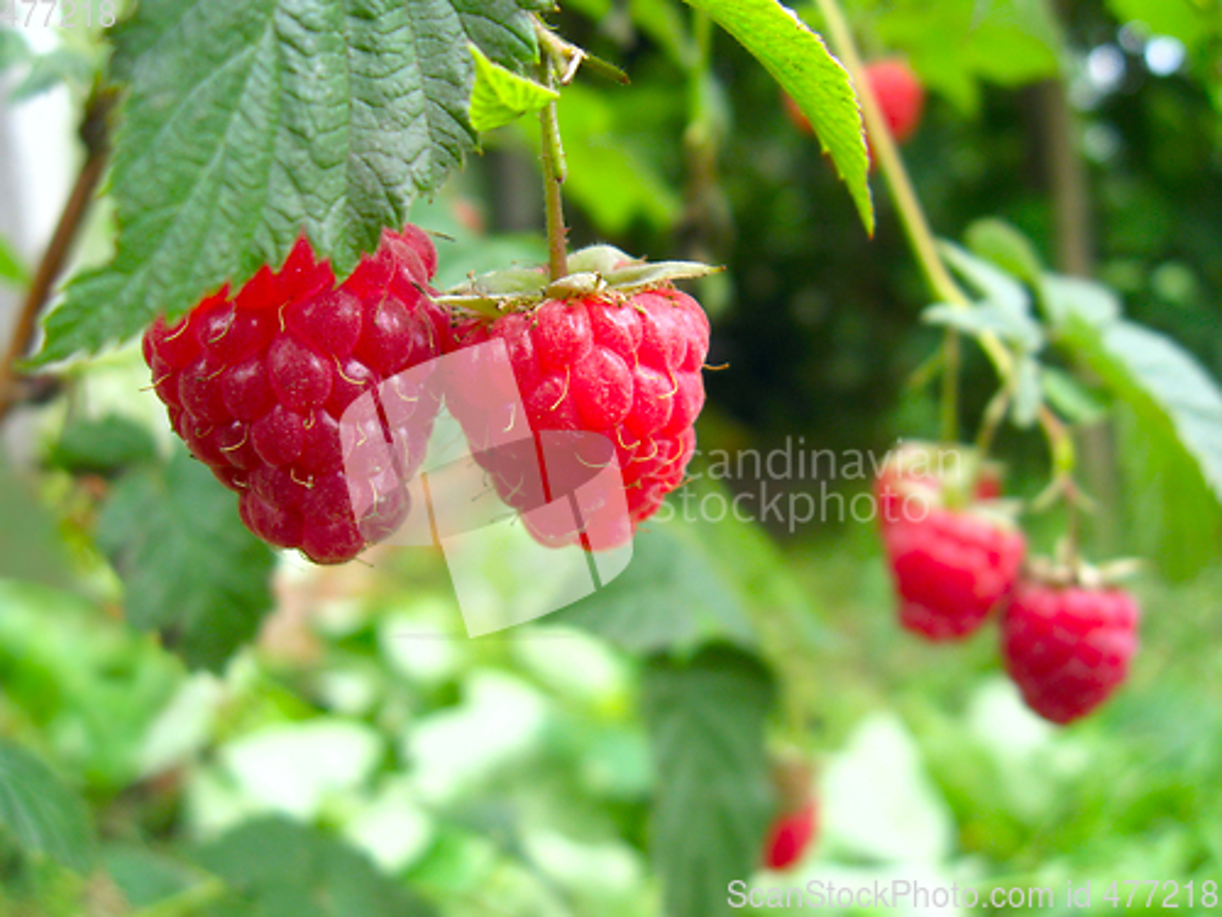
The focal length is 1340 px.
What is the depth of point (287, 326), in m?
0.09
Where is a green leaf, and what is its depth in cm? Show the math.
Pixel: (186, 561)
Endpoints: (140, 473), (233, 651)
Size in pixels = √((233 − 140)² + (651 − 473)²) = 201 px
Physical size ≈ 2.4 cm
Depth = focal length × physical size ÷ size in pixels = 1340 × 2.4 ÷ 201 = 16.0 cm
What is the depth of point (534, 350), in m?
0.09
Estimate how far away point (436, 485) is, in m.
0.10
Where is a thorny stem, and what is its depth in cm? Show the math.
Pixel: (553, 182)
Endpoints: (546, 55), (558, 277)
Size in pixels = √((558 − 546)² + (277 − 55)²) = 222 px
Physical size ≈ 1.5 cm
Depth = focal length × physical size ÷ size in pixels = 1340 × 1.5 ÷ 222 = 9.1 cm
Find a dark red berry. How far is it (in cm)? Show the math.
Pixel: (587, 404)
Endpoints: (497, 490), (697, 304)
Size in pixels = √((697 − 497)² + (490 − 304)²) = 273 px
Physical size ≈ 2.0 cm
Depth = focal length × physical size ÷ size in pixels = 1340 × 2.0 ÷ 273 = 9.8 cm
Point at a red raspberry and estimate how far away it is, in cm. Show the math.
Pixel: (301, 390)
Endpoints: (250, 529), (384, 233)
Size in pixels = √((384 − 250)² + (529 − 233)²) = 325 px
Physical size ≈ 2.2 cm
Depth = focal length × physical size ÷ size in pixels = 1340 × 2.2 ÷ 325 = 9.1 cm
